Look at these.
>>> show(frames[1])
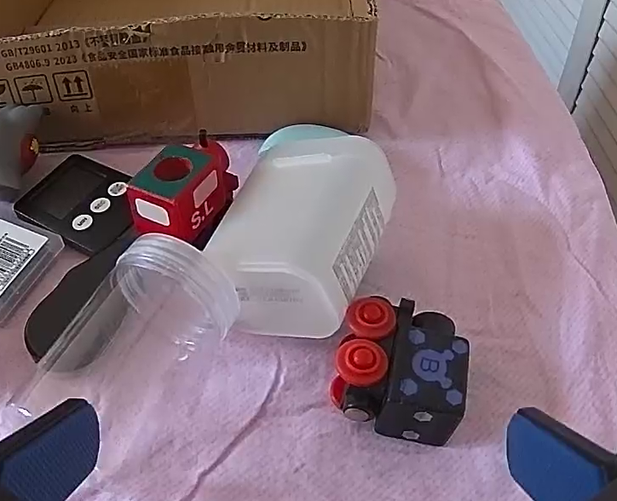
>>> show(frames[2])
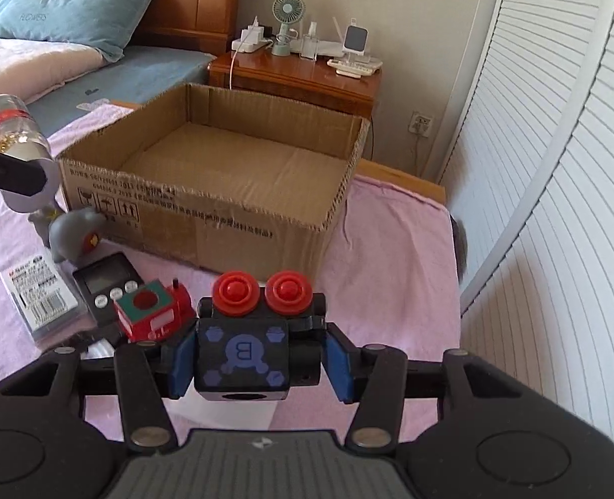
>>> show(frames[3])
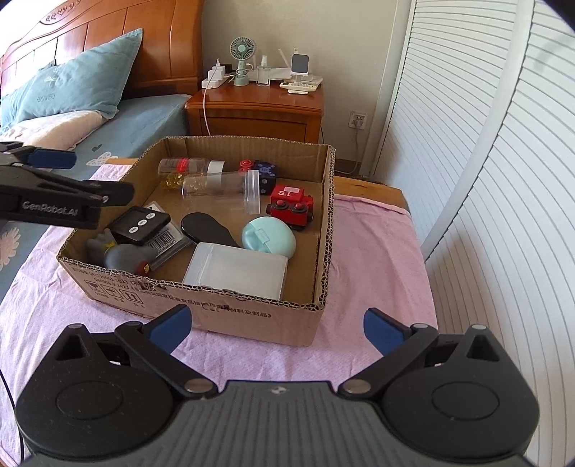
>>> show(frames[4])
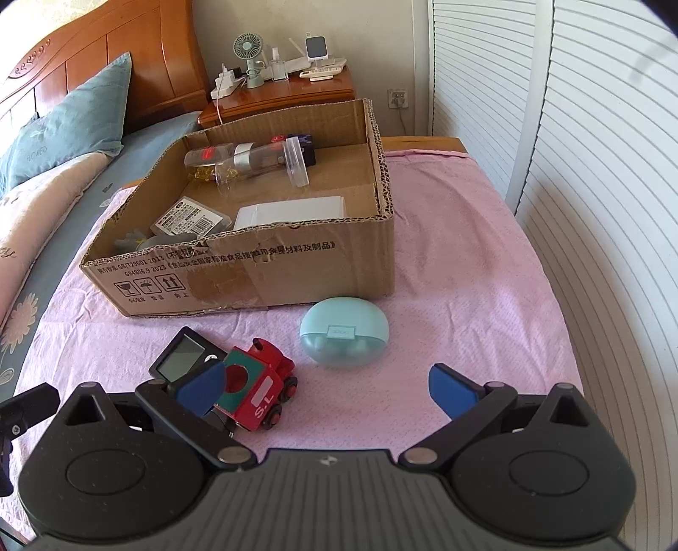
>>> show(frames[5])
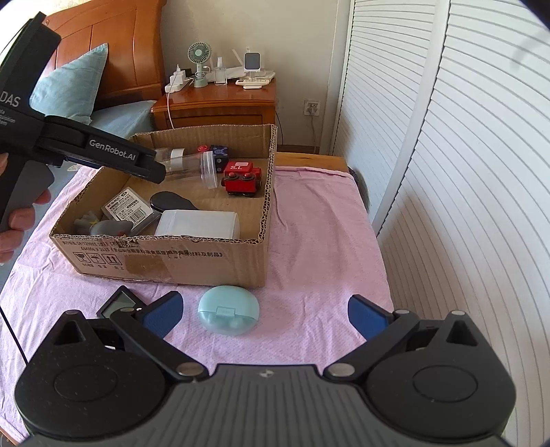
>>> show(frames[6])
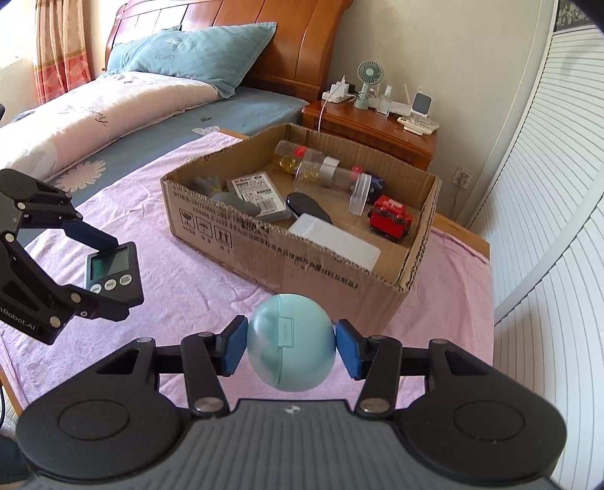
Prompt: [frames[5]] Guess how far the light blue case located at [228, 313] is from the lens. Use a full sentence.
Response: The light blue case located at [228, 313] has a depth from the camera of 23.0 cm.

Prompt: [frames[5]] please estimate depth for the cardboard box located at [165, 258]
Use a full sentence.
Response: The cardboard box located at [165, 258] has a depth from the camera of 22.9 cm.

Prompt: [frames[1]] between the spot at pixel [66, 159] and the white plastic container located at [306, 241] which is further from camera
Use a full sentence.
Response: Checking the spot at pixel [66, 159] against the white plastic container located at [306, 241], the farther from the camera turns out to be the spot at pixel [66, 159].

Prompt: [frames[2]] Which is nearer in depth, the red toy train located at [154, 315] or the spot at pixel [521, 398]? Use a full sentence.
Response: Of the red toy train located at [154, 315] and the spot at pixel [521, 398], the shallower in depth is the spot at pixel [521, 398].

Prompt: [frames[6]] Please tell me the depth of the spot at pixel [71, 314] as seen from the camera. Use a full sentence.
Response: Looking through the camera, the spot at pixel [71, 314] is about 12.9 cm away.

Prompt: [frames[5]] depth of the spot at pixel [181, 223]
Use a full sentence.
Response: The spot at pixel [181, 223] is at a depth of 25.3 cm.

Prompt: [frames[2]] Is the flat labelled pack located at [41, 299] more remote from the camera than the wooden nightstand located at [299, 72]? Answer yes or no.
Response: No

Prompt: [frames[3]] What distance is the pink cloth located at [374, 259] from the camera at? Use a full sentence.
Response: The estimated depth of the pink cloth located at [374, 259] from the camera is 30.7 cm.

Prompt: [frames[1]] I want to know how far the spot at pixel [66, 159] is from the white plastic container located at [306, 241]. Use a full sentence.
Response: The distance separating the spot at pixel [66, 159] and the white plastic container located at [306, 241] is roughly 17.1 cm.

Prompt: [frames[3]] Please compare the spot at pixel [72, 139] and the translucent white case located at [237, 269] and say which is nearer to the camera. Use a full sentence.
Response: When the spot at pixel [72, 139] and the translucent white case located at [237, 269] are compared by distance to the camera, the closer is the translucent white case located at [237, 269].

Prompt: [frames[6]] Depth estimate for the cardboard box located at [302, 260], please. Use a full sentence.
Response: Relative to the camera, the cardboard box located at [302, 260] sits at a depth of 21.9 cm.

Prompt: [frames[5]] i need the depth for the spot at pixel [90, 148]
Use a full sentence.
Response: Along the camera's viewing axis, the spot at pixel [90, 148] is 12.6 cm out.

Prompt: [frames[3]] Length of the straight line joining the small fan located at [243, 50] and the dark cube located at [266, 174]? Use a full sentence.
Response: Taking depth into account, the small fan located at [243, 50] and the dark cube located at [266, 174] are 82.9 cm apart.

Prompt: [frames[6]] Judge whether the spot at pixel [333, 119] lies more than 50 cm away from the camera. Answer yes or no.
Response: Yes

